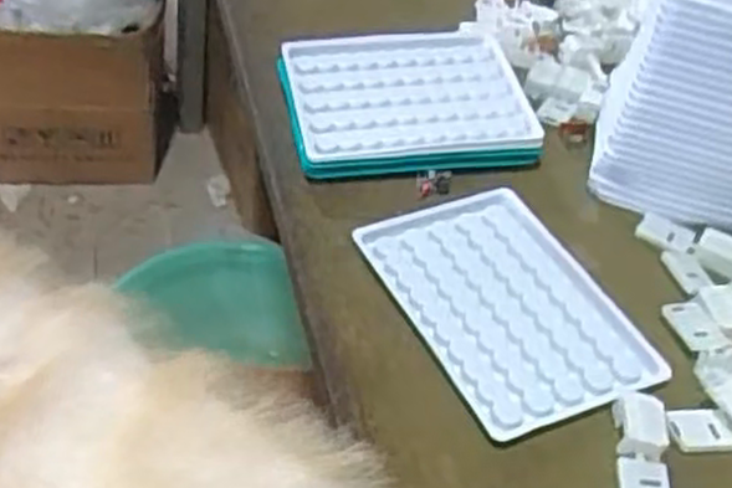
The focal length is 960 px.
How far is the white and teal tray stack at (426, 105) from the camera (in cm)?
54.1
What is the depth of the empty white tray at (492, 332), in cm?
44.9
